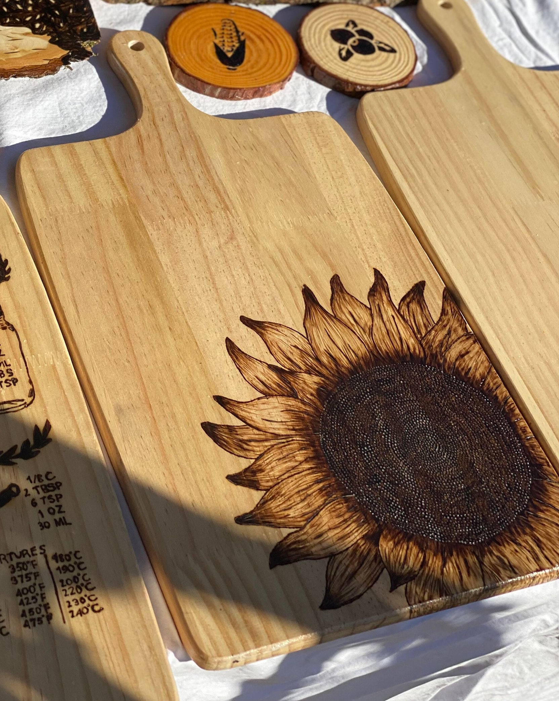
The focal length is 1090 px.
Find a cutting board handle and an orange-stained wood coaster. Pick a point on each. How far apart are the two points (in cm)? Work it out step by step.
Cutting board handle: pixel (146, 73), depth ~ 73.0 cm
Orange-stained wood coaster: pixel (230, 52), depth ~ 76.9 cm
Offset across the image ~ 6.0 cm
Depth offset = 76.9 - 73.0 = 3.9 cm
Distance = sqrt(offset across the image**2 + depth offset**2) = sqrt(6.0**2 + 3.9**2) = 7.2 cm
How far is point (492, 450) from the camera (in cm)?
63.6
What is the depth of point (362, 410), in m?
0.63
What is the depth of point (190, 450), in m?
0.60
